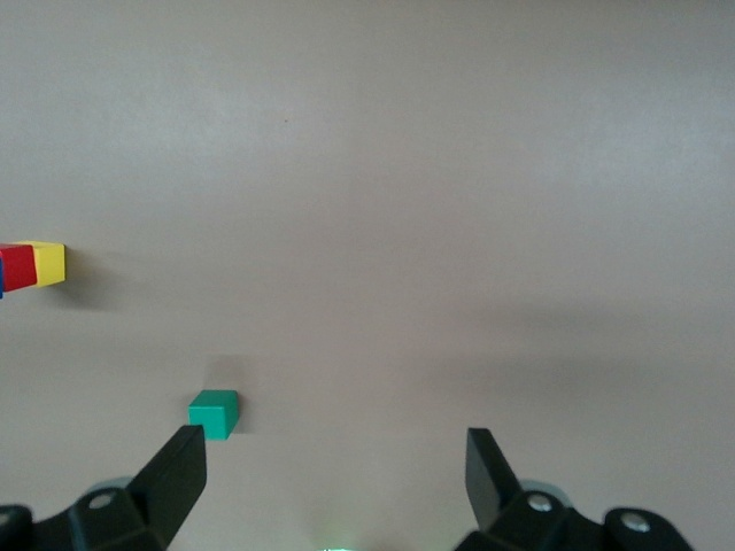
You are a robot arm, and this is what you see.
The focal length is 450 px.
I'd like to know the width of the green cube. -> About 0.065 m, judging by the image.
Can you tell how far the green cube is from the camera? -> The camera is 0.579 m from the green cube.
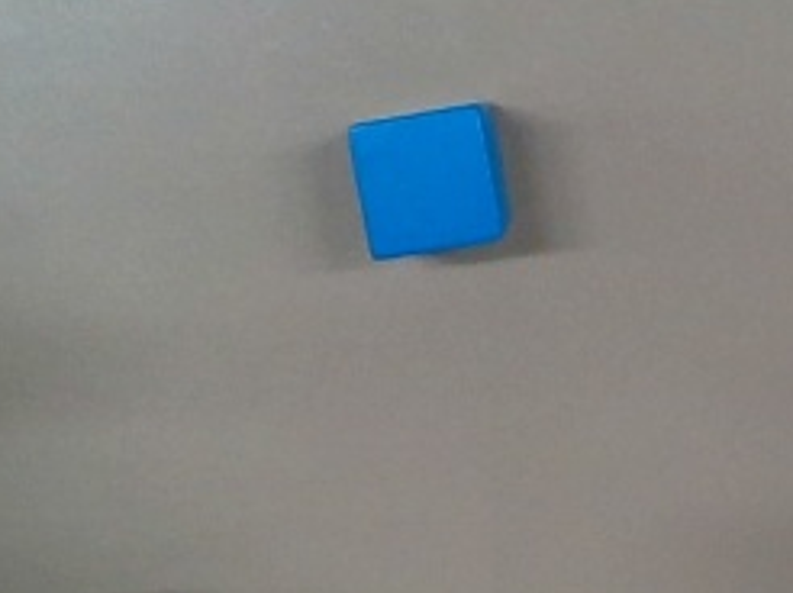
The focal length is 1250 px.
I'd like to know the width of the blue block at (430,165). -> About 0.051 m, judging by the image.
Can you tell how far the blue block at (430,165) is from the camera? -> The camera is 0.445 m from the blue block at (430,165).
